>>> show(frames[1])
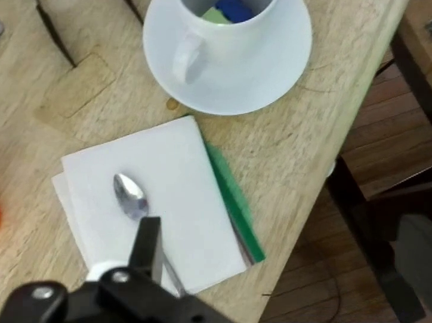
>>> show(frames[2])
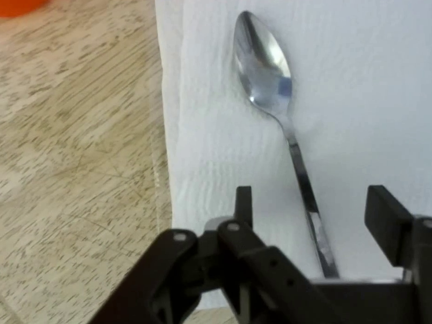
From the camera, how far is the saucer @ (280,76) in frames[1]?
45.0 cm
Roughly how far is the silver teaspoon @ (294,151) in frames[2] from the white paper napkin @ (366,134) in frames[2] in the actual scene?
3.9 cm
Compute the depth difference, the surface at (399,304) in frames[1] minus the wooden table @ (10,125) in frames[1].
68.6 cm
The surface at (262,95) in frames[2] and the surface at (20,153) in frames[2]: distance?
13.1 cm
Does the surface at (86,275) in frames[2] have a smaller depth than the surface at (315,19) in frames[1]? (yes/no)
yes
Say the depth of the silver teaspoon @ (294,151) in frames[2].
17.5 cm
